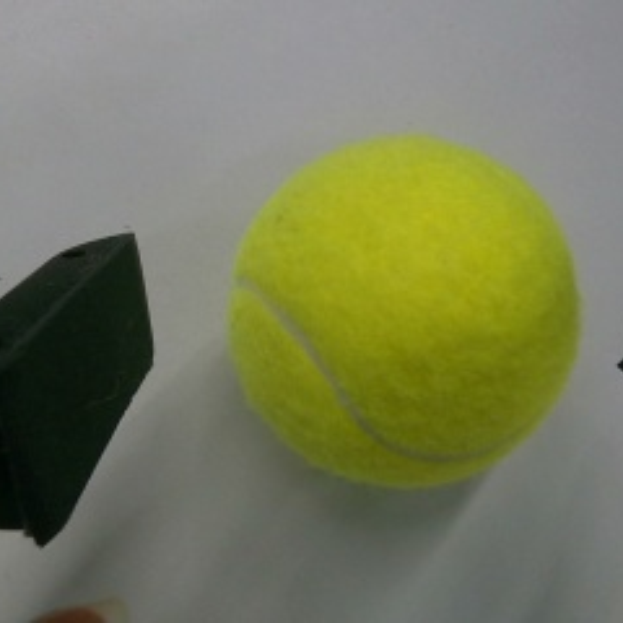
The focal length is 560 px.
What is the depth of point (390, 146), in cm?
9.2
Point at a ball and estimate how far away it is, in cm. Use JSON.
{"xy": [403, 312], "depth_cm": 7.9}
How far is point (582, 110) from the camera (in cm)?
18.8
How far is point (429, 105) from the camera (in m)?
0.17
